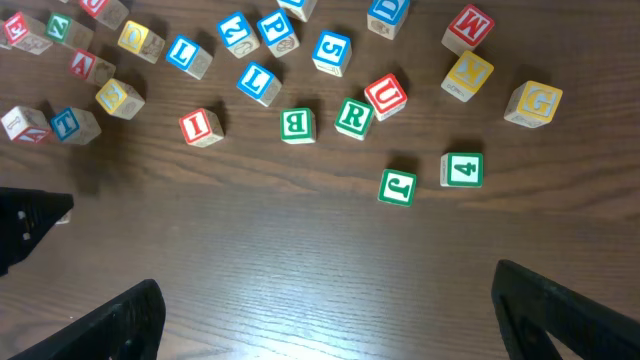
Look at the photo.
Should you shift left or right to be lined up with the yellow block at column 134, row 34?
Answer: Left
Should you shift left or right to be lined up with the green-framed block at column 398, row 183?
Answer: Right
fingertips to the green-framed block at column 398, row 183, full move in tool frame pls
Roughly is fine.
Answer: 7 centimeters right, 6 centimeters down, 20 centimeters forward
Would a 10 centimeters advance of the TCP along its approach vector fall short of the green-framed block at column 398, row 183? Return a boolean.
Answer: True
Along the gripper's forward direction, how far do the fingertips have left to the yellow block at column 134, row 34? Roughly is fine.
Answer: About 31 centimeters
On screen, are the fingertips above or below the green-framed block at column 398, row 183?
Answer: Below
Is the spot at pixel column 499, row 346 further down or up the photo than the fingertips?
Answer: Down
